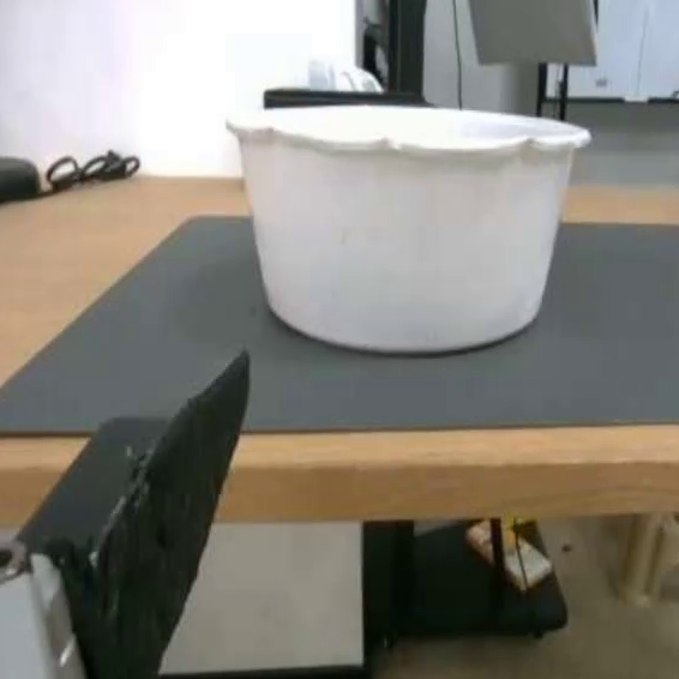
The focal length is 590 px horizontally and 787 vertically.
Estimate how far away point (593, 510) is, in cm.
30.1
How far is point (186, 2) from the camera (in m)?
0.81
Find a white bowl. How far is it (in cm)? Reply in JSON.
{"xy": [404, 218], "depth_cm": 32.0}
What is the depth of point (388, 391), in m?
0.33
